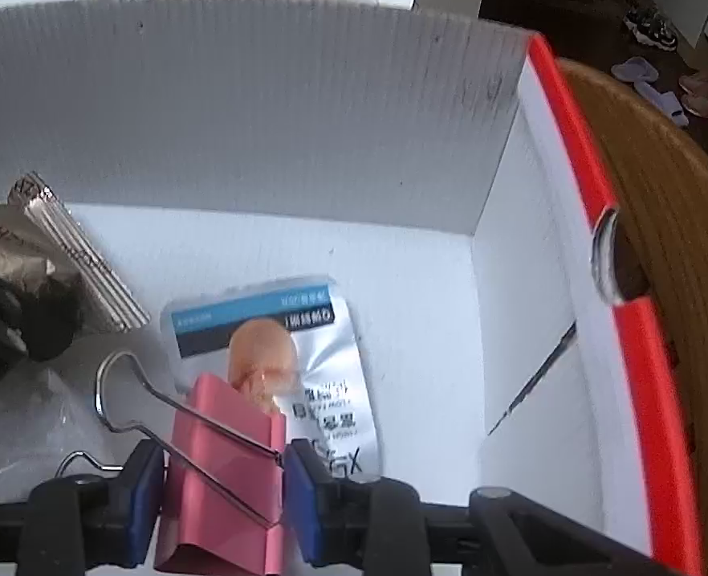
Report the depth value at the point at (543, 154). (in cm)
19
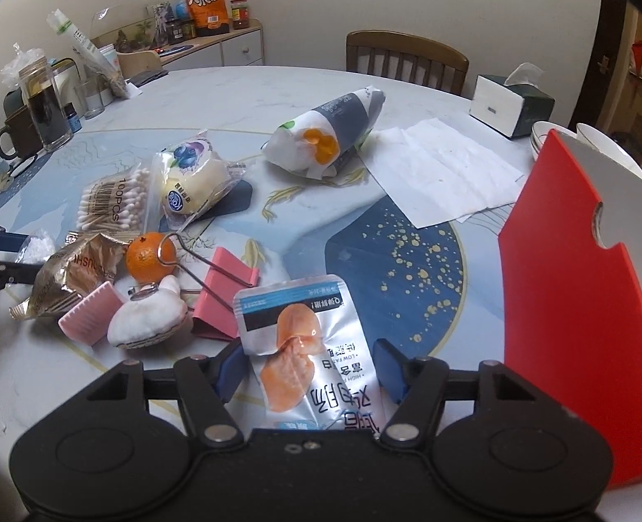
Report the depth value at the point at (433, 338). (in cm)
18
